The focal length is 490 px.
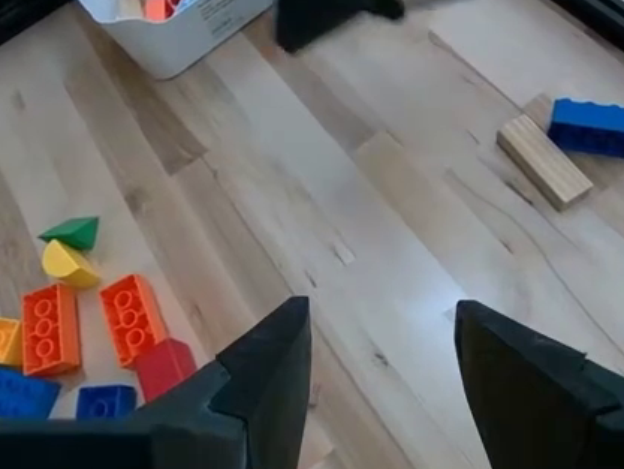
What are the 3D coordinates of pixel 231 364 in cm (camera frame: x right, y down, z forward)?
(-1.2, 1.9, 7.3)

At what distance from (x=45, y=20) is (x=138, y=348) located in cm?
41.7

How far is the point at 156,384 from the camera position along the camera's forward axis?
1.072 feet

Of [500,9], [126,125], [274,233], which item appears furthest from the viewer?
[126,125]

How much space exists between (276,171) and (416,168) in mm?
115

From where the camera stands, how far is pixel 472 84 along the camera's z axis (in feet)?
1.29

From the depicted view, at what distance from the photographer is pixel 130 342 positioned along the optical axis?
13.93 inches

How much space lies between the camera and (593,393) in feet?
0.20

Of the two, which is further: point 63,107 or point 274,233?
point 63,107

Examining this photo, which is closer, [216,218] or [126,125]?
[216,218]

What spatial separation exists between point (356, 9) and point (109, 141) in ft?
1.01

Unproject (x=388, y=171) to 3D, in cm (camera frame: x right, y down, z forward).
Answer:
(6.1, -4.9, 38.1)

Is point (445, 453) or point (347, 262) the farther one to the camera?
point (347, 262)

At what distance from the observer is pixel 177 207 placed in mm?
415

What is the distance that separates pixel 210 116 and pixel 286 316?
1.252ft

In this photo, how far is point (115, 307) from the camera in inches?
14.70

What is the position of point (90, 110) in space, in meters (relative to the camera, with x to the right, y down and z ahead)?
(-0.214, -0.121, 0.483)

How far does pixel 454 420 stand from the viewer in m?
0.30

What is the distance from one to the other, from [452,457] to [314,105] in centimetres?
29.2

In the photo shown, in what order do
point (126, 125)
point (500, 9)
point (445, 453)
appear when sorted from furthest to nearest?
point (126, 125) > point (500, 9) > point (445, 453)

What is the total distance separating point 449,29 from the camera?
0.42m

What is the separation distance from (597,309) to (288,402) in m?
0.29

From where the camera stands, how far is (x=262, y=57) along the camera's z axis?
45.8 cm
